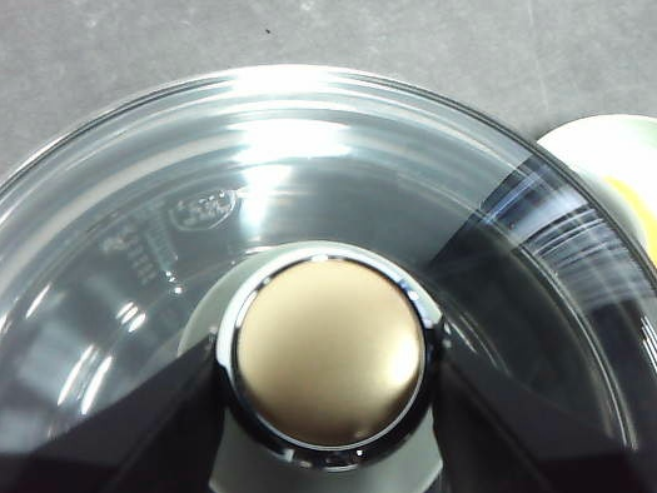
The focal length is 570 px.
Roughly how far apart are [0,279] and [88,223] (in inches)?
1.11

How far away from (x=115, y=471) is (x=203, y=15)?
410 mm

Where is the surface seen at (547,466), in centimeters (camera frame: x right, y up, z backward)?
(2.8, -2.8, -7.4)

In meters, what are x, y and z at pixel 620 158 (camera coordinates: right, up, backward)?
(0.205, 0.062, -0.401)

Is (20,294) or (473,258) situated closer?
(20,294)

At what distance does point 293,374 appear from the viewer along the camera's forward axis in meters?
0.103

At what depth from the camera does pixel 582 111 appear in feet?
1.370

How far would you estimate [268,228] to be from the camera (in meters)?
0.192

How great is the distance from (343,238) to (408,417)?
0.095 m

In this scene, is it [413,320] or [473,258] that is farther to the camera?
[473,258]

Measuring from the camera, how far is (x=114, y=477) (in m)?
0.074

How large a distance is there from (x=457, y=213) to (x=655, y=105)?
0.327m

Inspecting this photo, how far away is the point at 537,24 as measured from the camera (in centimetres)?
45.3

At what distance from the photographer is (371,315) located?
10.7 centimetres

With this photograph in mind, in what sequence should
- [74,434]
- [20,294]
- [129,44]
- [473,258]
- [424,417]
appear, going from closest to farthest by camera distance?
[74,434]
[424,417]
[20,294]
[473,258]
[129,44]

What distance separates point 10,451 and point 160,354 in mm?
49

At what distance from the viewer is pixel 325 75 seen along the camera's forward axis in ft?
0.593

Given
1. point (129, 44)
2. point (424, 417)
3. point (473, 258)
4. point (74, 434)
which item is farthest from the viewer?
point (129, 44)

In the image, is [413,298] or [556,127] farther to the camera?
[556,127]

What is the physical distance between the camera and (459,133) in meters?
0.183

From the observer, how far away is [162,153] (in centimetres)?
17.7

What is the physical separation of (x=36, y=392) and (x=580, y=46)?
443 millimetres

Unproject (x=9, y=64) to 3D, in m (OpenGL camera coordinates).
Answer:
(-0.219, 0.125, -0.389)
